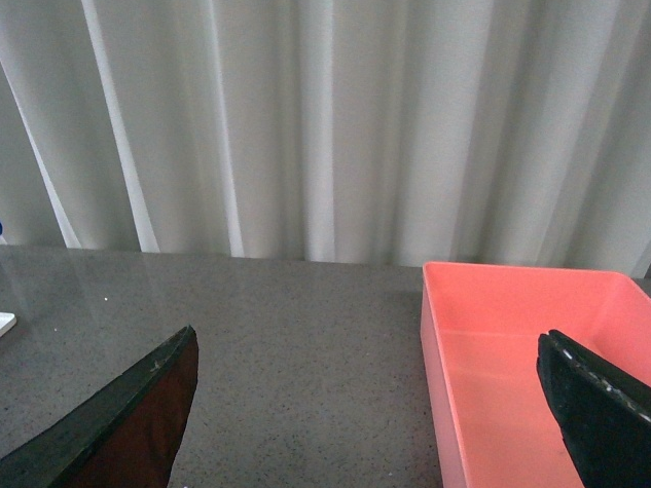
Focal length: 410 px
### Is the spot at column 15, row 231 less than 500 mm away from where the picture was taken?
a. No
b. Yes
a

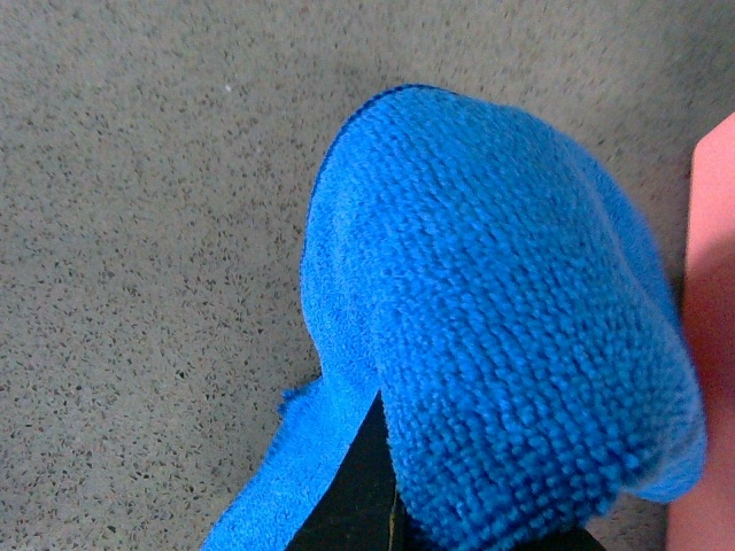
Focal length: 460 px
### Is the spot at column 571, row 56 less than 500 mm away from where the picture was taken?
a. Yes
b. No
a

